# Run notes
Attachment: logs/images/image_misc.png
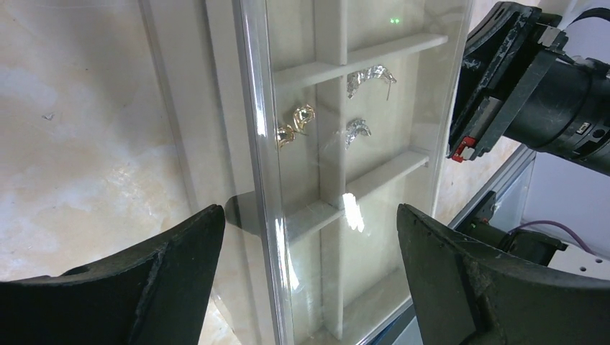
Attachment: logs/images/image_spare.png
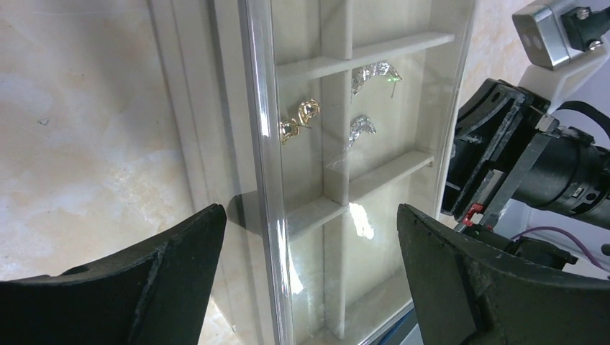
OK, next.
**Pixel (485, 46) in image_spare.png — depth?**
0.380 m

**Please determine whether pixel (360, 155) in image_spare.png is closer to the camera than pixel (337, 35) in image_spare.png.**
no

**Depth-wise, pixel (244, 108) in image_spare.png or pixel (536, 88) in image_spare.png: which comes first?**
pixel (244, 108) in image_spare.png

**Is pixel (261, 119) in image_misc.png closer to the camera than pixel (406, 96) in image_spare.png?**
yes

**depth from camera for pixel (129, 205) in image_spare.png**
0.185 m

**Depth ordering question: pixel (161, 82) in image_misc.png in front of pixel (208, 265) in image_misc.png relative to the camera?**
no

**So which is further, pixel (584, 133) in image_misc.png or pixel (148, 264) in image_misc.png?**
pixel (584, 133) in image_misc.png

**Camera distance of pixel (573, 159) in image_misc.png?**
0.211 m

